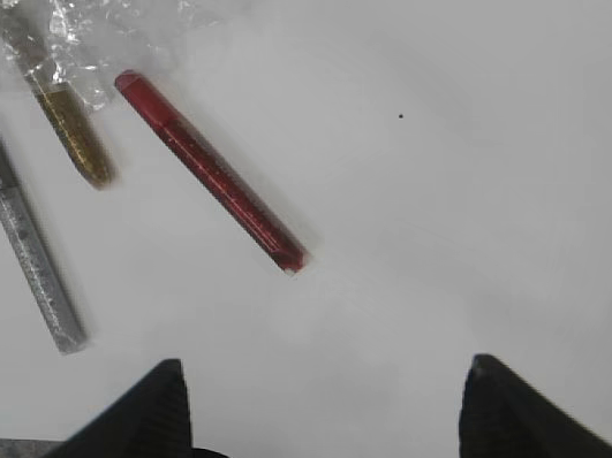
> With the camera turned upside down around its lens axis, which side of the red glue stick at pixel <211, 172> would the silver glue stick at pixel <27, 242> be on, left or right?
right
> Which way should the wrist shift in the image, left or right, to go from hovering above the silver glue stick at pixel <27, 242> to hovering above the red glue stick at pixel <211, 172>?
right
